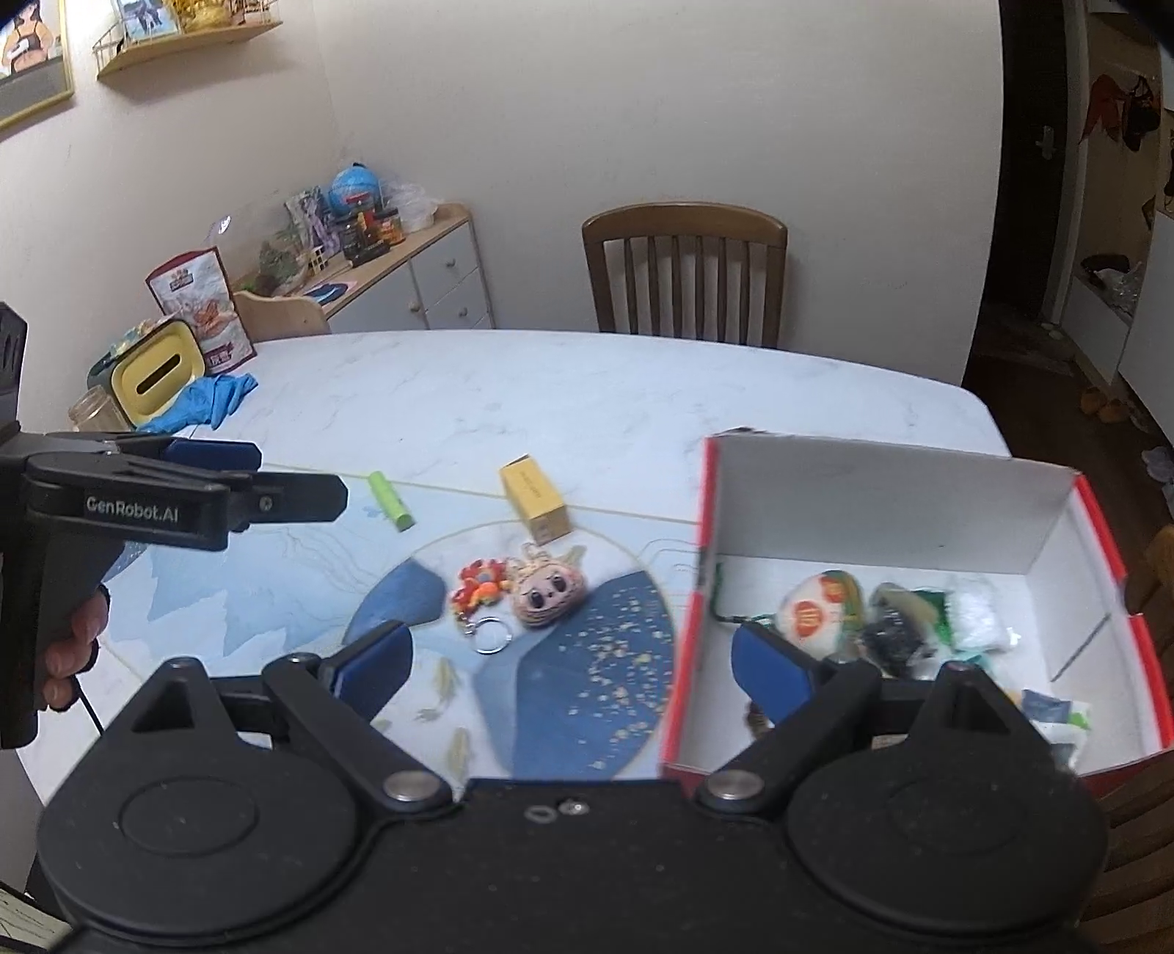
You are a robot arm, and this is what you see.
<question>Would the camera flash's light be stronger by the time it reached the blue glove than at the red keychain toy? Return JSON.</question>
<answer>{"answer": "no"}</answer>
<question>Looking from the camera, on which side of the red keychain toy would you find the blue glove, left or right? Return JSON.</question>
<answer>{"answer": "left"}</answer>
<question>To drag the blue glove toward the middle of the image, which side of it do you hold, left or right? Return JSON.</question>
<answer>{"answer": "right"}</answer>
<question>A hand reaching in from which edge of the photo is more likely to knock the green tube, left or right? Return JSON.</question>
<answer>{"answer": "left"}</answer>
